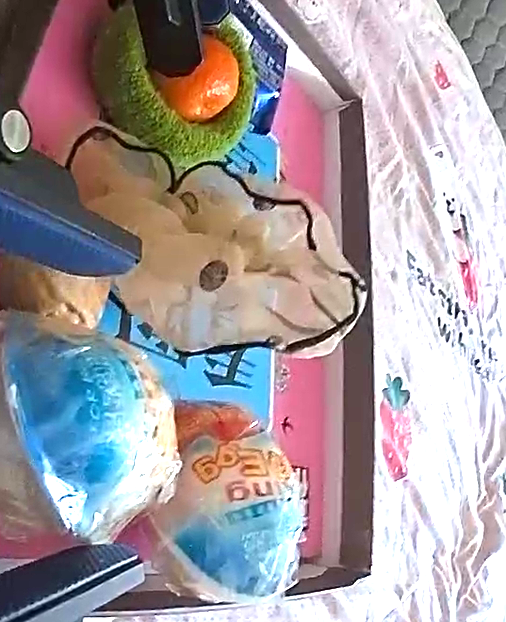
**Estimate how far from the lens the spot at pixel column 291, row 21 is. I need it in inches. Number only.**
12.4

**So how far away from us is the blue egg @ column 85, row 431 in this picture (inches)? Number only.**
4.2

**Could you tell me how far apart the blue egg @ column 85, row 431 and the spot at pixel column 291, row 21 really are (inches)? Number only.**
11.5

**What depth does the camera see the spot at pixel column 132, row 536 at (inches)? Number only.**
6.0

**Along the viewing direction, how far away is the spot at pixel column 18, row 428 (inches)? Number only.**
4.0

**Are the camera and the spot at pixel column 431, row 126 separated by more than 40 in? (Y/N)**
N

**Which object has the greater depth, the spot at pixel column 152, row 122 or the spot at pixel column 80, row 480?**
spot at pixel column 152, row 122

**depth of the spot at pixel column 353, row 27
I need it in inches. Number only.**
16.8

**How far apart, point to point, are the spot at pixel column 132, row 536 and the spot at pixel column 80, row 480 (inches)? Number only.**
2.1

